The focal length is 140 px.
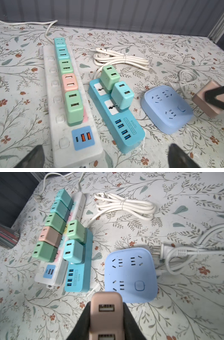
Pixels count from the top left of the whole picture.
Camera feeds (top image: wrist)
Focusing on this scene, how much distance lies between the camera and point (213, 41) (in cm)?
78.9

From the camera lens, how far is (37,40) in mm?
449

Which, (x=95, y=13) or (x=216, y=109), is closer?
(x=216, y=109)

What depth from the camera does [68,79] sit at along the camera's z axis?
265 millimetres

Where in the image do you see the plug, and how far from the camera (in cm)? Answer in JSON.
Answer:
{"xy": [198, 98], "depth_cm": 25.0}

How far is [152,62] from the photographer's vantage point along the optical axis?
1.618 ft

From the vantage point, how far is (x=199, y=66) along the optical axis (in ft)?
1.754

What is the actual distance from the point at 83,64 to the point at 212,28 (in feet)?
2.445

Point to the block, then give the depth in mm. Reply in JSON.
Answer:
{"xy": [211, 100], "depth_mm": 234}

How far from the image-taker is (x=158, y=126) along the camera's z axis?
0.321 meters

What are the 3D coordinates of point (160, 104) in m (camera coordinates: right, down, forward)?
(0.109, 0.042, 0.335)

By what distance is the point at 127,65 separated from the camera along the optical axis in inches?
17.98

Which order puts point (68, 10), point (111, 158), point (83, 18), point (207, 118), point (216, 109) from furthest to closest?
1. point (83, 18)
2. point (68, 10)
3. point (207, 118)
4. point (111, 158)
5. point (216, 109)

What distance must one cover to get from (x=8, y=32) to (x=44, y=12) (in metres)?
0.153

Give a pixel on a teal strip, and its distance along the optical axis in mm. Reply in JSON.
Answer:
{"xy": [131, 131], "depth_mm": 277}

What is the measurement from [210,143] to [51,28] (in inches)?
22.40

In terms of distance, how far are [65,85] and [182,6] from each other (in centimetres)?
64.6

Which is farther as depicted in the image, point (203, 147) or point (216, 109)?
point (203, 147)

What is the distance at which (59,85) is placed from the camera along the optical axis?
0.311 meters

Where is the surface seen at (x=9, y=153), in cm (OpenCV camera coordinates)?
(-17.1, 10.5, 23.8)
